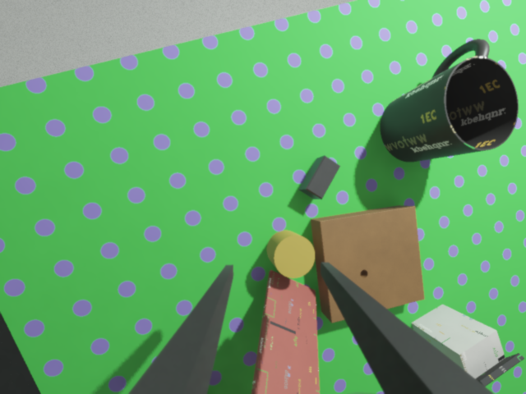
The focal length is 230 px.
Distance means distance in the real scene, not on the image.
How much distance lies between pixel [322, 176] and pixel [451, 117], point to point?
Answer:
17.1 cm
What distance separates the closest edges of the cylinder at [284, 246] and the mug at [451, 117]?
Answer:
14.3 cm
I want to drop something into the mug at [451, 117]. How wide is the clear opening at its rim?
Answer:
7.7 cm
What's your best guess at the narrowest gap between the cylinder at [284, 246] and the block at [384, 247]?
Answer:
1.3 cm
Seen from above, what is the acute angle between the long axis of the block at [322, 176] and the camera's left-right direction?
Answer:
59 degrees
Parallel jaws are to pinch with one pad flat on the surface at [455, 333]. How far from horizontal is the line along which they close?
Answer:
0 degrees
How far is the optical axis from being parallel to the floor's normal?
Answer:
11 degrees
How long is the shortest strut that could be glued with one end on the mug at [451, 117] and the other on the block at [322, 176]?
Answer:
7.1 cm
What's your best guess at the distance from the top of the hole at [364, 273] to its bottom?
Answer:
0.7 cm
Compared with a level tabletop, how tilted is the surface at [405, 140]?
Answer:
89 degrees
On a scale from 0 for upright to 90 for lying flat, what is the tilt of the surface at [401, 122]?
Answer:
1 degree
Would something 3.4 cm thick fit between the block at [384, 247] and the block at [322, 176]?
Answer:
no
